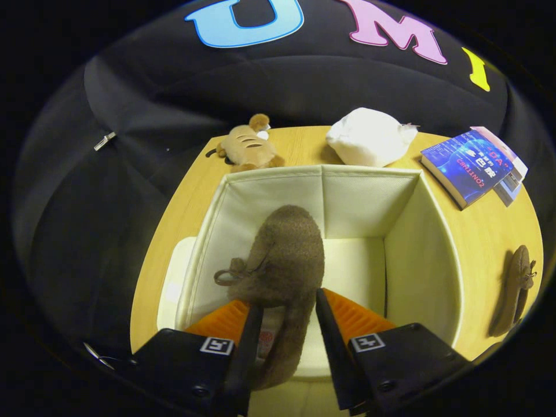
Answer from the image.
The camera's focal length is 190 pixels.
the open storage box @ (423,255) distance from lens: 5.1 in
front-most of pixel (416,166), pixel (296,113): pixel (416,166)
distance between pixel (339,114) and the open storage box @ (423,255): 22.0 in
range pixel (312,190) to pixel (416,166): 13.2 in
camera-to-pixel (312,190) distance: 7.5 in
